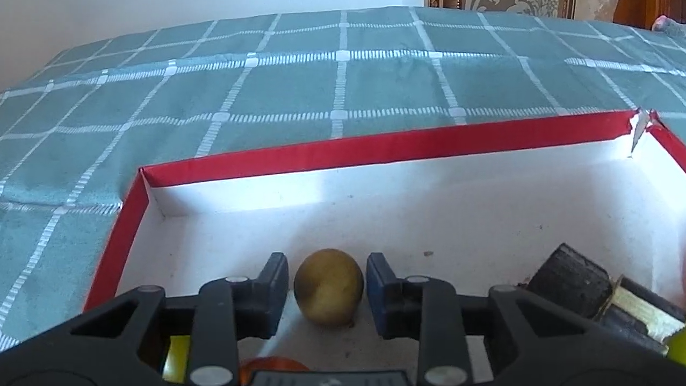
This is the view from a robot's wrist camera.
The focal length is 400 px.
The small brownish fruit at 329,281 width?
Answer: 2.6 centimetres
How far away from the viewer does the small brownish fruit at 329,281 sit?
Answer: 14.2 centimetres
